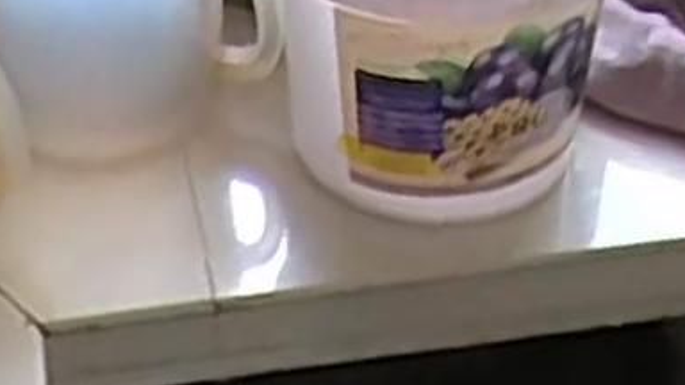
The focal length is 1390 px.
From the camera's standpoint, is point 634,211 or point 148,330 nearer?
point 148,330

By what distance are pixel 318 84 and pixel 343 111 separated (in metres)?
0.022

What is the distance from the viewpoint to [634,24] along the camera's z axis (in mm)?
928

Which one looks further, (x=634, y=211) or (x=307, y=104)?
(x=634, y=211)

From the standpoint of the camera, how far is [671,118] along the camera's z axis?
905mm

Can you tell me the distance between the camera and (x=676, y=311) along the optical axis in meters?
0.923

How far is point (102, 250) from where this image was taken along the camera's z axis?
2.747 feet

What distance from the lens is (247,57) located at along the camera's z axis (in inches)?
34.17

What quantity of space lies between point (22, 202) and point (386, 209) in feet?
0.724

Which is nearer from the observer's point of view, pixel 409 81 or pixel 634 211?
pixel 409 81

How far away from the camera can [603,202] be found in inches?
36.37

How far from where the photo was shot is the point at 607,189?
36.30 inches

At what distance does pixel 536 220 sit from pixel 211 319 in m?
0.217

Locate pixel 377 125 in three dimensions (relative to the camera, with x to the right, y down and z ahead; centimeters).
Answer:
(1.9, -3.8, 79.8)

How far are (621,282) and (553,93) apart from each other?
13.5 centimetres

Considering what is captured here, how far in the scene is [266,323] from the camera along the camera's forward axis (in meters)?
0.825

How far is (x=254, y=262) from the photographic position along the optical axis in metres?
1.023

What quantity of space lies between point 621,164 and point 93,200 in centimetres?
33.7

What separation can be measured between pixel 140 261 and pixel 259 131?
0.386 ft

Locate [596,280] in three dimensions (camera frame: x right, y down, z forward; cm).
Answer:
(15.0, 5.2, 86.1)

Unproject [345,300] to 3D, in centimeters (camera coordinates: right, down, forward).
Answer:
(0.1, 6.3, 82.3)
